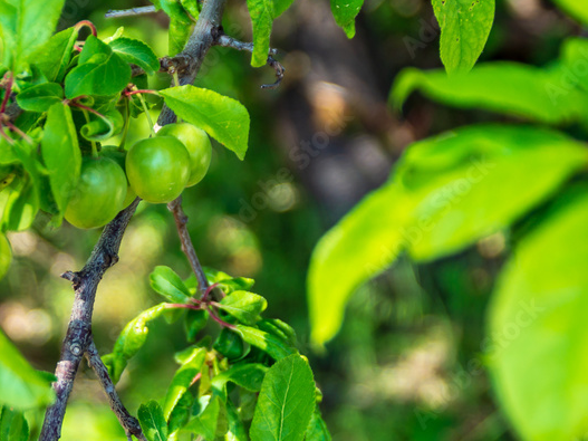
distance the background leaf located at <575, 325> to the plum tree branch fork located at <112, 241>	205 millimeters
